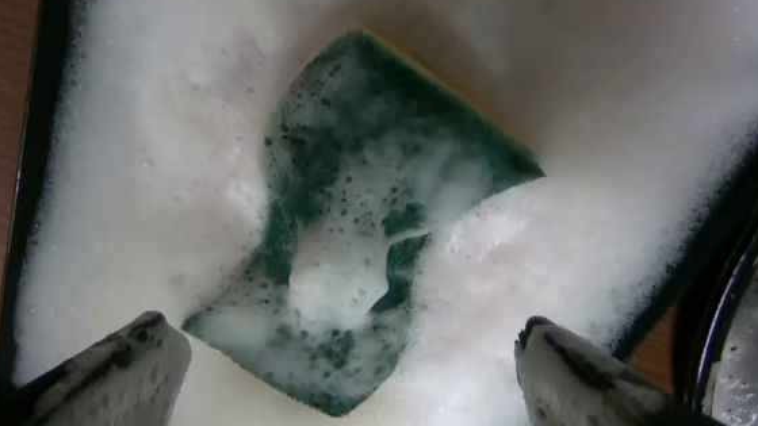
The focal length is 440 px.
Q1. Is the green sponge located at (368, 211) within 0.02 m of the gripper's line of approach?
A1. Yes

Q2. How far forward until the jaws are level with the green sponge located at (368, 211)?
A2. 4.9 cm

